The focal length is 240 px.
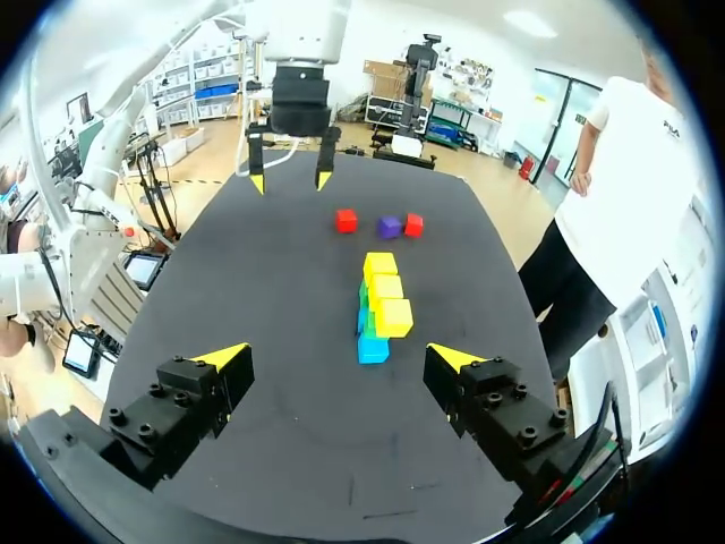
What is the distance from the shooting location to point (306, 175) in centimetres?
56.4

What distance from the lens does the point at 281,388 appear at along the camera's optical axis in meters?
0.240

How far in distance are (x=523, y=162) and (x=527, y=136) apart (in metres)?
0.730

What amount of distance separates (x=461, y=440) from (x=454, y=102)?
4600 millimetres

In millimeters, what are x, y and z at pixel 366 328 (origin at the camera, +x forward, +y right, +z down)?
(254, 21, 70)

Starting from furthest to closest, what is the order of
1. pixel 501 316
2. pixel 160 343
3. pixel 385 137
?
1. pixel 385 137
2. pixel 501 316
3. pixel 160 343

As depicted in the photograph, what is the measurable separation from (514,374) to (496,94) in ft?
16.763

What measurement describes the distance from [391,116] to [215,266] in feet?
11.336

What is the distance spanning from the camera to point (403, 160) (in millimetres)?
2246

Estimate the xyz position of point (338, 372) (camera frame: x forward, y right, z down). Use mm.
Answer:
(262, -11, 127)

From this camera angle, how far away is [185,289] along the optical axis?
30.6cm

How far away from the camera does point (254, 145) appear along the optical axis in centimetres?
28.6

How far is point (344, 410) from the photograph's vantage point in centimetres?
23.0

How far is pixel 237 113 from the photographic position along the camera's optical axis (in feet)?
10.705

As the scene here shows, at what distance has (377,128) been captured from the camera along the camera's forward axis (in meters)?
3.148

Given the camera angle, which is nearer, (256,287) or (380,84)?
(256,287)

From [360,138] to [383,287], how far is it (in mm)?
3165

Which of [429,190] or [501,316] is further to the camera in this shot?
[429,190]

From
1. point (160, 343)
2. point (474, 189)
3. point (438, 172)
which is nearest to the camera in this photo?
point (160, 343)

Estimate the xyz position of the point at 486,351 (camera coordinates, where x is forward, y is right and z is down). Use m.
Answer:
(0.293, 0.205, 0.129)

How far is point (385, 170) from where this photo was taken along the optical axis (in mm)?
629

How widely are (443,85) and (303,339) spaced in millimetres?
4594

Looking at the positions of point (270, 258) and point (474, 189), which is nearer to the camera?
point (270, 258)
